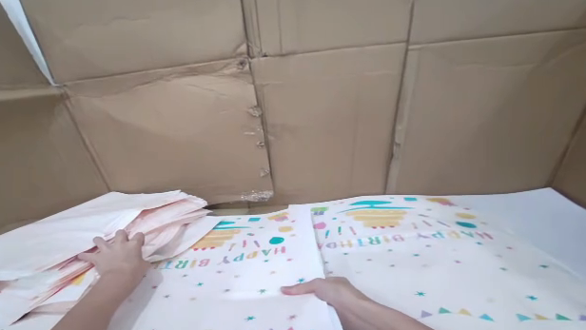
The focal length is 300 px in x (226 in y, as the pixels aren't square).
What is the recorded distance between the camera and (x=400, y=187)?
2.526 ft

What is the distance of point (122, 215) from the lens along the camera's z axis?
0.526 m

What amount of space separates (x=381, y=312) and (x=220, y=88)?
60.5 cm

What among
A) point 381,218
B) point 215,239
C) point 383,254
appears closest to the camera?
point 383,254

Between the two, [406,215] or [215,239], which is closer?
[215,239]

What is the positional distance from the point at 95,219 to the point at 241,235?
0.945 feet

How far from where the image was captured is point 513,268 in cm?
43.0

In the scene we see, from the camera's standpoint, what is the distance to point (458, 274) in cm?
41.1

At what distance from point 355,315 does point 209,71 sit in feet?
2.067

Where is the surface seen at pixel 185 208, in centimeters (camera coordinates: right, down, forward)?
(-24.7, 13.2, 64.2)

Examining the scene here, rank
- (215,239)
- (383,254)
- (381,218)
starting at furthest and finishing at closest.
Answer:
1. (381,218)
2. (215,239)
3. (383,254)

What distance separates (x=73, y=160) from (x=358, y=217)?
713 mm

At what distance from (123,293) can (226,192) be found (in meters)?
0.452

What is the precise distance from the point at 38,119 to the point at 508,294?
0.916 m

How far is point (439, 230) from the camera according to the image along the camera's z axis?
1.854 ft

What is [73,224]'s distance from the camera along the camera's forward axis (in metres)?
0.498

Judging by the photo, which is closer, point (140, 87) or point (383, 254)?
point (383, 254)

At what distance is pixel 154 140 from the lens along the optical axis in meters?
0.701

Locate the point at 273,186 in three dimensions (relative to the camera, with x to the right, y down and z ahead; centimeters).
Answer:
(-5.3, 7.8, 76.8)

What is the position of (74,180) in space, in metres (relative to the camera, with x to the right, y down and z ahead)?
(-0.557, 0.050, 0.694)

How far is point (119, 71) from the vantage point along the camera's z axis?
644 mm

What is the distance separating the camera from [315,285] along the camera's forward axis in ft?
1.091
